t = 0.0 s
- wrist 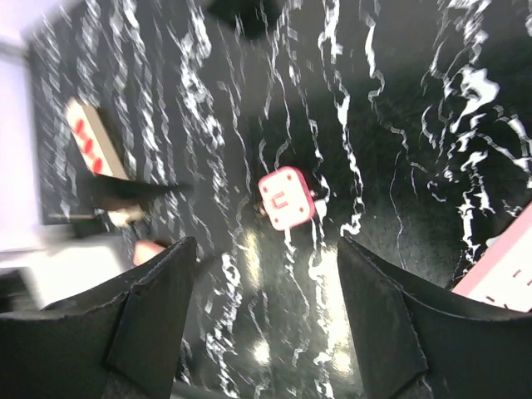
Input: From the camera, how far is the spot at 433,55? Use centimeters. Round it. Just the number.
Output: 31
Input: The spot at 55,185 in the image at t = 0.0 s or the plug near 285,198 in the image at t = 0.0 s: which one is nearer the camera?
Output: plug near 285,198 in the image at t = 0.0 s
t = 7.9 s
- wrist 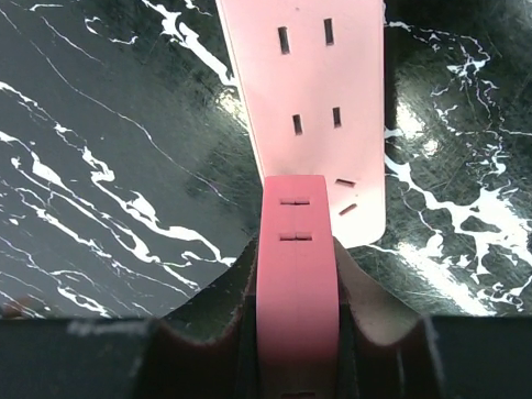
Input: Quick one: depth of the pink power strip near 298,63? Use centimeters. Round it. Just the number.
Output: 12
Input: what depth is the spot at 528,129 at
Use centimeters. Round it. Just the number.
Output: 15
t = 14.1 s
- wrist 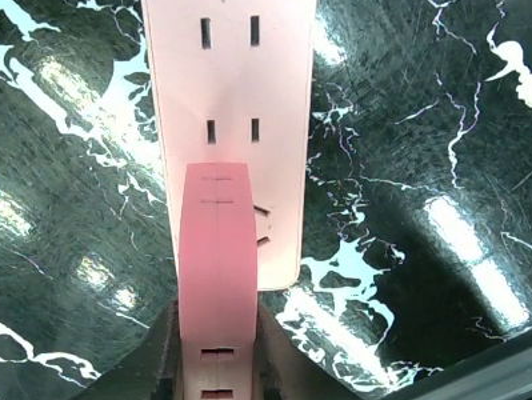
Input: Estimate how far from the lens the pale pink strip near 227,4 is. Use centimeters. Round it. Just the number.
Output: 13
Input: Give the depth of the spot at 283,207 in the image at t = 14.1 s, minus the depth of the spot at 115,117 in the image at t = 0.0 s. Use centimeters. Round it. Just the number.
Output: -41
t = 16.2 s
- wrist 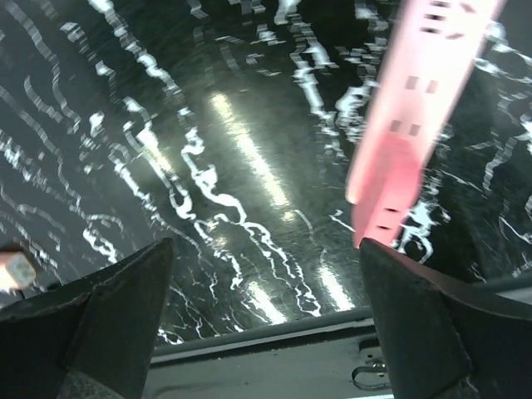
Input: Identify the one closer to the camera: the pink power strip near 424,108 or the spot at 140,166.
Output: pink power strip near 424,108
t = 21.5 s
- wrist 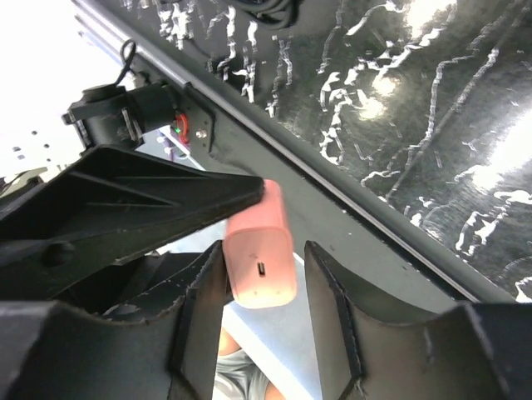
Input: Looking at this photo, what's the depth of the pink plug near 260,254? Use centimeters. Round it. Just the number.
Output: 13
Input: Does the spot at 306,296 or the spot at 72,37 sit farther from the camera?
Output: spot at 72,37
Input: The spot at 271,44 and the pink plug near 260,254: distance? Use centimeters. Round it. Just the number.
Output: 27
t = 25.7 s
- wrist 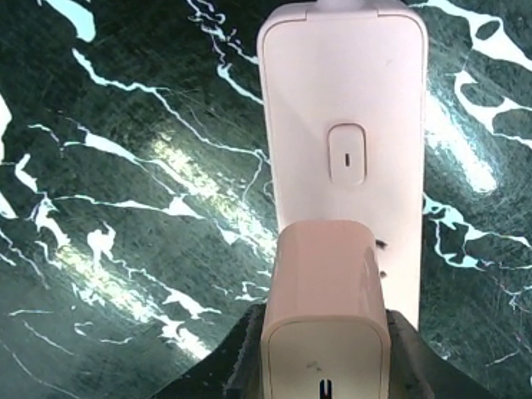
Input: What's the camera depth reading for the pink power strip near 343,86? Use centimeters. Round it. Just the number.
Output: 15
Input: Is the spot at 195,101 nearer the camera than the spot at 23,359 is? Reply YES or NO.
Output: YES
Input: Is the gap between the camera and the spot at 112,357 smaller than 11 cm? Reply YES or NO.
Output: NO
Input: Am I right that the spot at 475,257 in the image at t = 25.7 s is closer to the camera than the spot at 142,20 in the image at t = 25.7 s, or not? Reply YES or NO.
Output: NO
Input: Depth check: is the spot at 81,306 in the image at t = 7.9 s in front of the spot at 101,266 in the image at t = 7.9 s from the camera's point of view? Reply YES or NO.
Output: NO
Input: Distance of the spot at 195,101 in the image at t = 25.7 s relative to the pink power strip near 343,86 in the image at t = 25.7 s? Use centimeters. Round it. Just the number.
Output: 6
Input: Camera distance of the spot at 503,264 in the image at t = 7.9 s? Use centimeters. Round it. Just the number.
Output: 20
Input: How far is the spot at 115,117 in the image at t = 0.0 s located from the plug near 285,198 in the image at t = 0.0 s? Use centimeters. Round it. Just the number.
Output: 38
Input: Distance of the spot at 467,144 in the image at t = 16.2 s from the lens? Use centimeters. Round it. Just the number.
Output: 24
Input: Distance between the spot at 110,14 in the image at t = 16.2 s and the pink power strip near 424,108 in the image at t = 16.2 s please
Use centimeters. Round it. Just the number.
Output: 23
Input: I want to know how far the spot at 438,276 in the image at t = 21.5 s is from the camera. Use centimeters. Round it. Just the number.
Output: 32
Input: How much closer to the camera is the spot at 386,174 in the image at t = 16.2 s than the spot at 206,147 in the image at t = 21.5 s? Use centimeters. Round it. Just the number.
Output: 29
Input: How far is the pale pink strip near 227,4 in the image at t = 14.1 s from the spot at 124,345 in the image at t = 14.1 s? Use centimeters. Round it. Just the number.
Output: 17
